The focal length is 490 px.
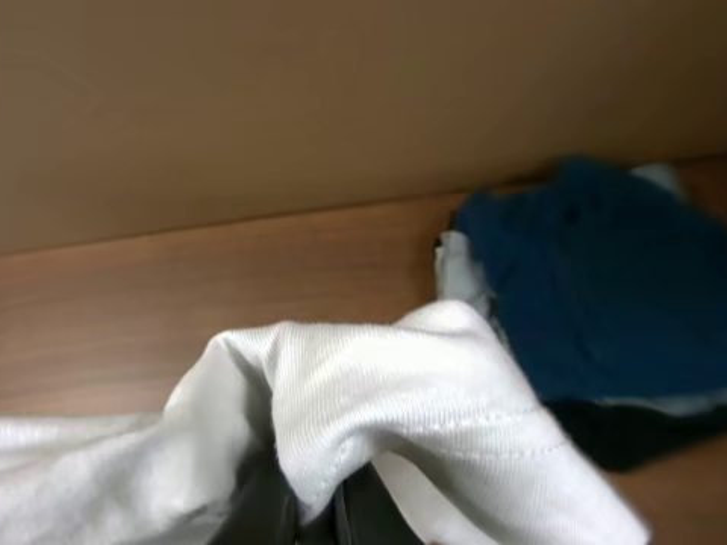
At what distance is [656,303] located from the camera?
47.5cm

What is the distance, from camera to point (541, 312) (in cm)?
48.9

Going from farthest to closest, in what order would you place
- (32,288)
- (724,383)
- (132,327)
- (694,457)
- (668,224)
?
1. (32,288)
2. (132,327)
3. (668,224)
4. (694,457)
5. (724,383)

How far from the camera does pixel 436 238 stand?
0.589 meters

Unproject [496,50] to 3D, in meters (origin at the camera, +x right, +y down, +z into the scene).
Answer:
(0.122, -0.207, 0.466)

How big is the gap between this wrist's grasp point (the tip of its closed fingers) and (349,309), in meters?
0.519

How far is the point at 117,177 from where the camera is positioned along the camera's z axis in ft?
1.983

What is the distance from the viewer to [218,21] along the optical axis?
42.1cm

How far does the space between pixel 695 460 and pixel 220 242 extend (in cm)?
60.0

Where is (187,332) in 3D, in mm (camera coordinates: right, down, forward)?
(-234, 79, 635)

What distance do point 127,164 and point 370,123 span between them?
30.3cm

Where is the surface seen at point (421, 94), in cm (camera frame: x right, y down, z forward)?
(5.9, -18.3, 51.1)

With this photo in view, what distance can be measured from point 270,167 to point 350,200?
0.413 ft

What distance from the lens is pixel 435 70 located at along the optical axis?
0.484 m

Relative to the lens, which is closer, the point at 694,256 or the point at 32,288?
the point at 694,256

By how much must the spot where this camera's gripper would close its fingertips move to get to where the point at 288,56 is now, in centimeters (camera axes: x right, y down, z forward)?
(-6.3, -23.9, 36.4)

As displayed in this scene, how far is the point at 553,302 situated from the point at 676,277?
0.114 metres

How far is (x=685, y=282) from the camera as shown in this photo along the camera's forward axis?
48.2cm

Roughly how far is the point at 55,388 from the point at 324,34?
561 mm

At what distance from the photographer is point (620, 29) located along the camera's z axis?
454 millimetres

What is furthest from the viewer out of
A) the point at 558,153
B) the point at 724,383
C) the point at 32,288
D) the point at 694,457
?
the point at 32,288

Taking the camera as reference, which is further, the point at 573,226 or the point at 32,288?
the point at 32,288

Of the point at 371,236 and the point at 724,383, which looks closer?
the point at 724,383

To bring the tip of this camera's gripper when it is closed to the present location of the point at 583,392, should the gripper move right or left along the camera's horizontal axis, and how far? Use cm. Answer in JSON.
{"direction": "right", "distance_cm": 20.1}

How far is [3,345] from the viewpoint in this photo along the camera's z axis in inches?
26.51

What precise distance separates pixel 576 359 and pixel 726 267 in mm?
174

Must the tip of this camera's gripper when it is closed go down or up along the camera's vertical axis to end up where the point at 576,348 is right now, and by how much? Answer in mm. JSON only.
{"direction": "down", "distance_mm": 35}
